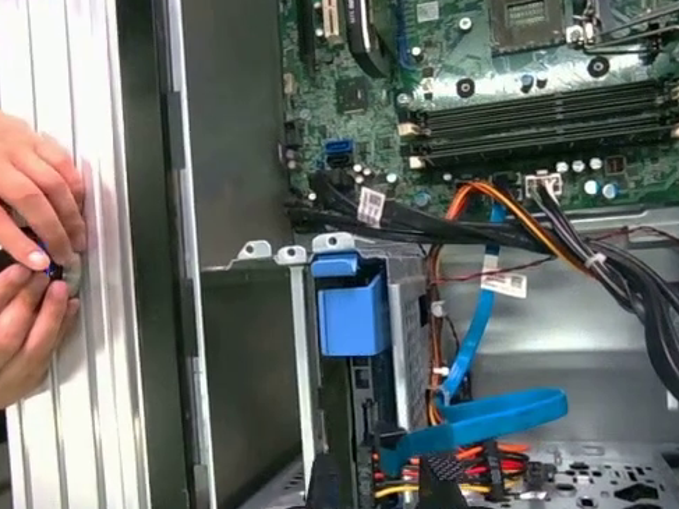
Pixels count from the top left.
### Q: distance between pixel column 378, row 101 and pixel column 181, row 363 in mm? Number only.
215

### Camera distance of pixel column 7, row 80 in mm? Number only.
483

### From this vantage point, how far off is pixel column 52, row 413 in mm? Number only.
468

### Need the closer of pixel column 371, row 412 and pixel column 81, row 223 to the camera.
pixel column 371, row 412

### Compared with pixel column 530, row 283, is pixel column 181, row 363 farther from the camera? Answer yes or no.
no

